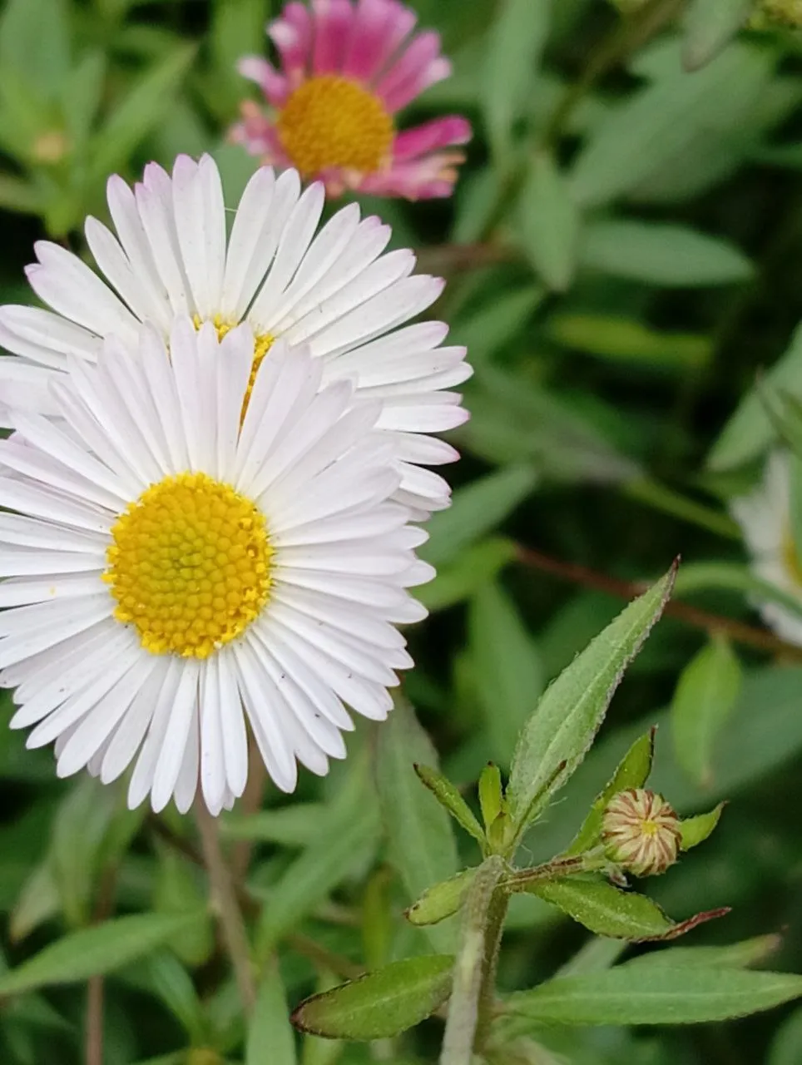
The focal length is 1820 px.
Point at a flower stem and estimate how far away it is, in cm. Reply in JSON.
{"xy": [227, 905], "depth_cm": 9.9}
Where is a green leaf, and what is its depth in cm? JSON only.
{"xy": [577, 707], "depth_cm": 7.9}
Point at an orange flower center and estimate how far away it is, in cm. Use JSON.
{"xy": [334, 126], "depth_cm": 11.0}
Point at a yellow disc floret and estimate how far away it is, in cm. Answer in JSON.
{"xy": [189, 565], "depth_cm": 8.7}
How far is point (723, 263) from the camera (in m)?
0.120
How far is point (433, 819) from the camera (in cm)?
8.7
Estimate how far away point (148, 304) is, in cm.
8.4
